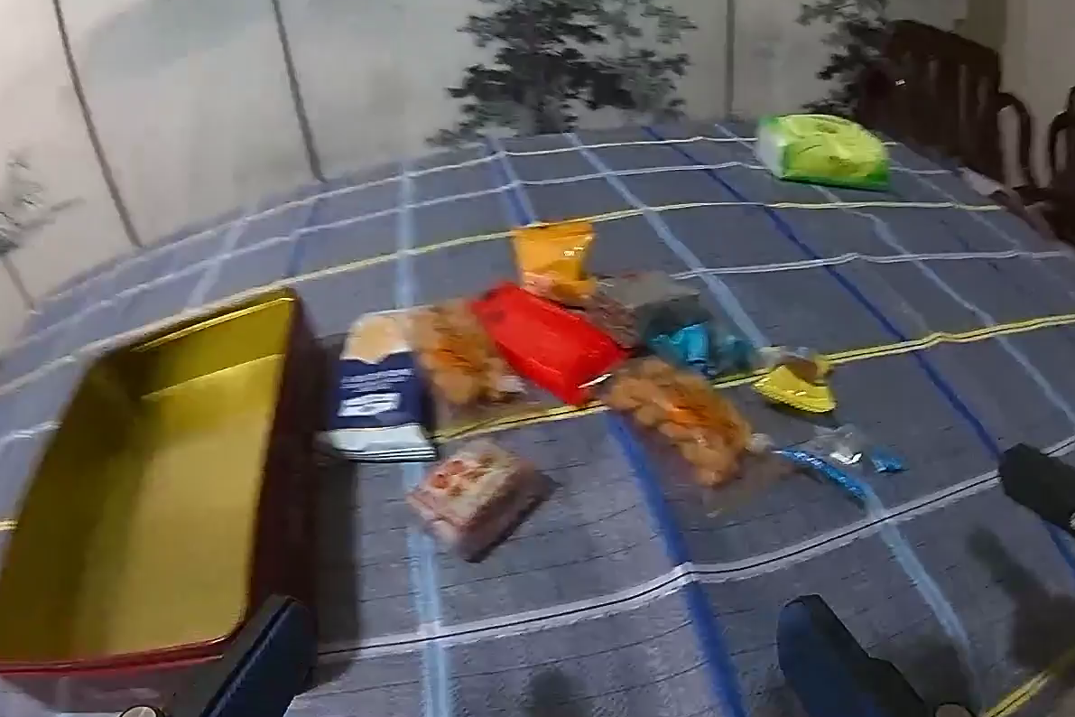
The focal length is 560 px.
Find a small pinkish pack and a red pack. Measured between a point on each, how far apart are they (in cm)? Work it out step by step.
Small pinkish pack: at (477, 495), depth ≈ 22.6 cm
Red pack: at (550, 339), depth ≈ 31.6 cm
Gap across the image ≈ 8.5 cm
Depth gap = 31.6 - 22.6 = 9.0 cm
Straight-line distance = sqrt(gap across the image^2 + depth gap^2) = sqrt(8.5^2 + 9.0^2) = 12.4 cm
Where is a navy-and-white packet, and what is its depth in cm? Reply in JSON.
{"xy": [380, 394], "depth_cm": 28.8}
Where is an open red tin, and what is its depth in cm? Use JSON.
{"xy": [134, 486], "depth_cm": 28.2}
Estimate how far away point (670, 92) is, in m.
1.091
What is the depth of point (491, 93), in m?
1.003
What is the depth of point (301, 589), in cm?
20.6
